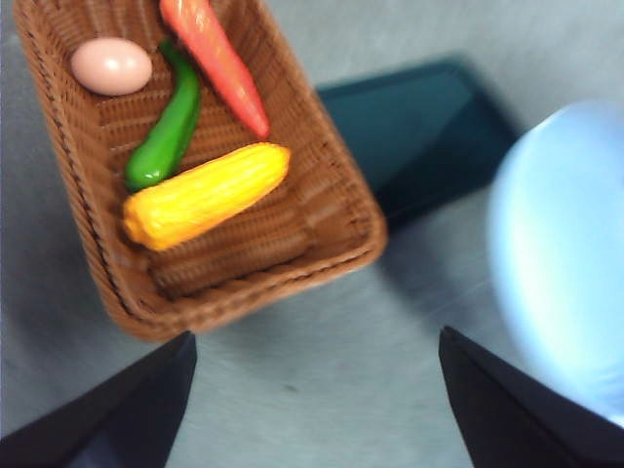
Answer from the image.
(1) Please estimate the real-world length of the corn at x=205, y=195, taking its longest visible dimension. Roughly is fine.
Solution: Roughly 13 cm at its longest.
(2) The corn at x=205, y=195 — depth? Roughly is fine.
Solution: Around 31 cm.
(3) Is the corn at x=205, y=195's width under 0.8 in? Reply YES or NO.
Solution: NO
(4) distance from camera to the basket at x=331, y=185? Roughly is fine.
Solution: I'd say 36 cm.
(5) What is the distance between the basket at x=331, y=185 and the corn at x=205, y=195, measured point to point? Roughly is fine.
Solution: Approximately 10 cm.
